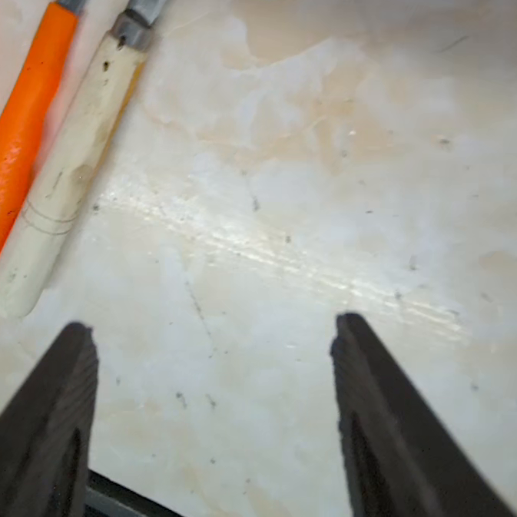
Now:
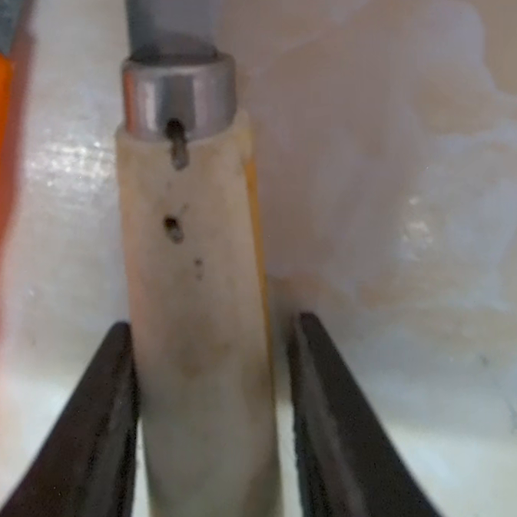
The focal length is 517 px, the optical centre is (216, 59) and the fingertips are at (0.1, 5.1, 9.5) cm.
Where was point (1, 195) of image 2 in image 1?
[63, 66]
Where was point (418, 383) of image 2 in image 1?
[216, 181]
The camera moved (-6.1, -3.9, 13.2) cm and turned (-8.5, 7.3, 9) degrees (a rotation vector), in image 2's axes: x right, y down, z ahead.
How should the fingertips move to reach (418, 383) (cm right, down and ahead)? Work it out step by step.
Same point in image 1: (216, 181)
Lens distortion: small
Without the rotation = (216, 181) rotated by (8.5, -7.3, -9) degrees = (164, 107)
Disparity in y = 107 - 383 = -276 px
Pixels from centre = 107 - 59 = 48 px
Depth = (focal length * move down - pixels from centre * move ahead) / disparity = (517 * (-3.9) - 48 * 13.2) / (-276) = (-2016.3 - 633.6) / (-276) = -2649.9 / (-276) = 9.6 cm
Right of the camera ≈ 3.8 cm
Down from the camera ≈ 5.6 cm
From the fingertips = (right, down, depth) - fingertips = (3.8, 5.6, 9.6) - (0.1, 5.1, 9.5) = (3.7, 0.5, 0.1) cm
Between the fingers? maybe
